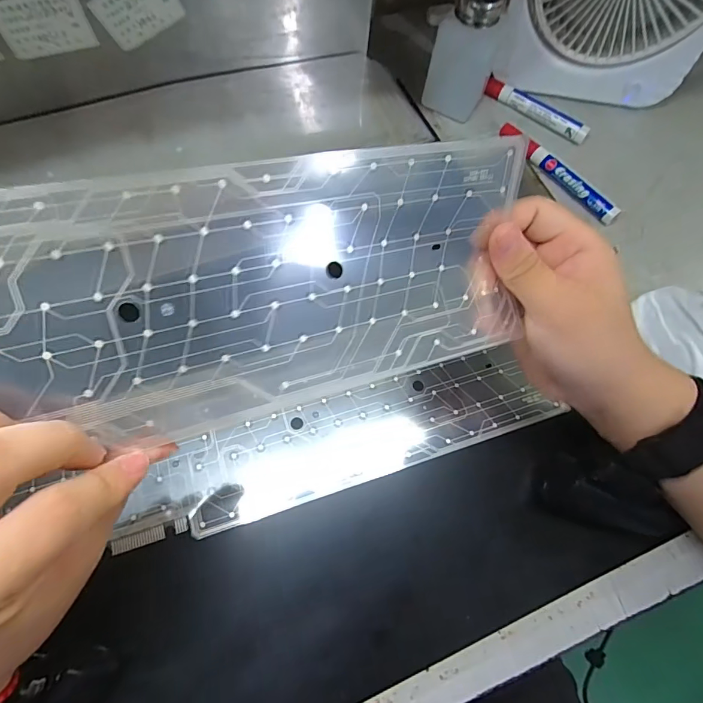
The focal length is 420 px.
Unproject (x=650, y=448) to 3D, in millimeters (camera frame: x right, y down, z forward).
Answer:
(171, 56, 243)

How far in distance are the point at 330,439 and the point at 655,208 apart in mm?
370

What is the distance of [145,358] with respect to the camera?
0.598 feet

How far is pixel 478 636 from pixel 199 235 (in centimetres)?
27.3

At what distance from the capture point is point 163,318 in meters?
0.183

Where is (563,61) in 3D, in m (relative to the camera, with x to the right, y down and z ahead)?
(0.212, -0.290, 0.426)

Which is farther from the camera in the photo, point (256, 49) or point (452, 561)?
point (256, 49)

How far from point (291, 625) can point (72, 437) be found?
17.8cm

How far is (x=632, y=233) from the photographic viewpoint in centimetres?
39.2

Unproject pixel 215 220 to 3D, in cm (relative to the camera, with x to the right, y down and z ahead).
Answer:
(-5.8, -5.6, 18.2)

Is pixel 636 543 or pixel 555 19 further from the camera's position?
pixel 555 19

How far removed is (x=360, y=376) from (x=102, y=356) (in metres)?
0.115

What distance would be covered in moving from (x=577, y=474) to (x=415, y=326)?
0.153 meters

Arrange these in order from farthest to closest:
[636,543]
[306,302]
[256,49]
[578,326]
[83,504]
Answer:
[256,49]
[636,543]
[578,326]
[306,302]
[83,504]

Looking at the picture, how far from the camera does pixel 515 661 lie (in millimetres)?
253

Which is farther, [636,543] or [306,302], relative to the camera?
[636,543]

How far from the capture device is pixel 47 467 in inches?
5.68

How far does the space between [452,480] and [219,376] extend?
0.182m

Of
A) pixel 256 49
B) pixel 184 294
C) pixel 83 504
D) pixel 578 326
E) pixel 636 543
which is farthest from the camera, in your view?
pixel 256 49

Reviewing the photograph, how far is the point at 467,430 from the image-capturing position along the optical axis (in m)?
0.307

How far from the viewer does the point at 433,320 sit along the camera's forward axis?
0.748 ft

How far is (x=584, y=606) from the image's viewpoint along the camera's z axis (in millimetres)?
266

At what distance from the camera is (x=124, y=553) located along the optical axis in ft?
0.854
